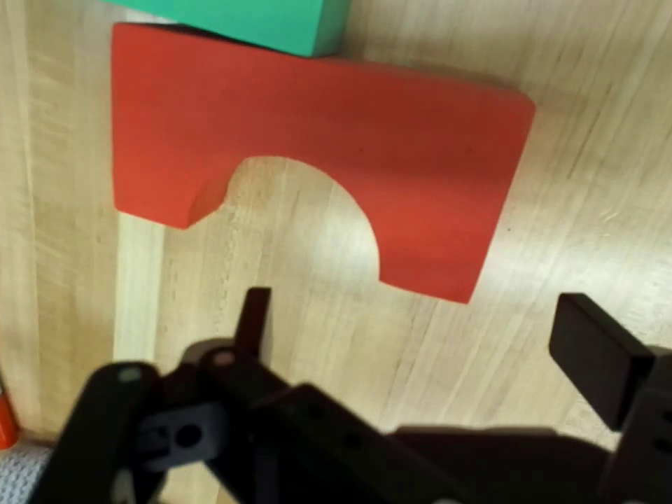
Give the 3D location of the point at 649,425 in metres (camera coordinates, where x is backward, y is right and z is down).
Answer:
(-0.090, 0.054, 0.030)

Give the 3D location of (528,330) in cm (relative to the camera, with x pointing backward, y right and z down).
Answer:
(-22.7, 8.4, 3.4)

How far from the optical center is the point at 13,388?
333 millimetres

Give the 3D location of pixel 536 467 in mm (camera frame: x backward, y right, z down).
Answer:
(-87, 34, 36)

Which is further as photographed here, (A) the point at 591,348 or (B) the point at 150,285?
(B) the point at 150,285

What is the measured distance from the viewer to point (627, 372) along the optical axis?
0.127 meters

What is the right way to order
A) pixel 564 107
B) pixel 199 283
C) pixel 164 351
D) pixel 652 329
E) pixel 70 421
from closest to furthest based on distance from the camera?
pixel 70 421, pixel 564 107, pixel 652 329, pixel 199 283, pixel 164 351

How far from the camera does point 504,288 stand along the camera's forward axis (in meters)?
0.223

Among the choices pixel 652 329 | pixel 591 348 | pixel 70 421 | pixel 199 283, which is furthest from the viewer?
pixel 199 283

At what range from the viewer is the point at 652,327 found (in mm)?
213

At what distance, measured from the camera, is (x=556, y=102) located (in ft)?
0.623

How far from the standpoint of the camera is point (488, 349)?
0.236 metres

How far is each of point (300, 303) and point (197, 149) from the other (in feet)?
0.308

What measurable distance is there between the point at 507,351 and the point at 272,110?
0.148 metres

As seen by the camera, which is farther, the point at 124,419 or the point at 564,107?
the point at 564,107

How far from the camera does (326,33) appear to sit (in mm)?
178

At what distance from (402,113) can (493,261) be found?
0.272ft

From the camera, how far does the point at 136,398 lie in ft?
0.315

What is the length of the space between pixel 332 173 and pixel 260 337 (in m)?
0.079

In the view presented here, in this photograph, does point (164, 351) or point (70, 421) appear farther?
point (164, 351)

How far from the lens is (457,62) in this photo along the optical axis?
19.3cm

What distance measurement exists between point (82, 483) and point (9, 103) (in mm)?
241

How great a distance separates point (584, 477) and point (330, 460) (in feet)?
0.139
